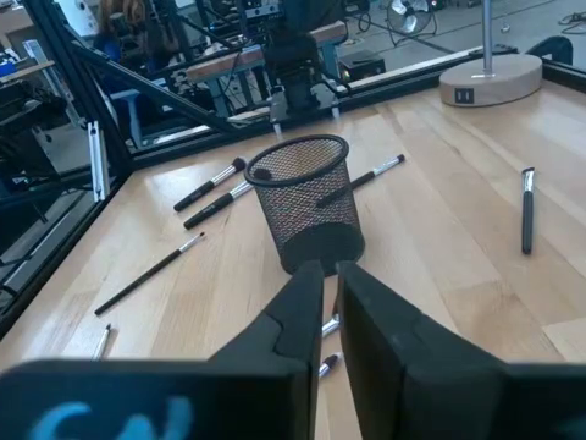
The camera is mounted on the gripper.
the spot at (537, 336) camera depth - 0.25 m
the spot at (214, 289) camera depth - 0.38 m
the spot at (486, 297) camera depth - 0.29 m
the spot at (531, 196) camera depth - 0.37 m
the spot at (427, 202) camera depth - 0.42 m
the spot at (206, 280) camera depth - 0.40 m
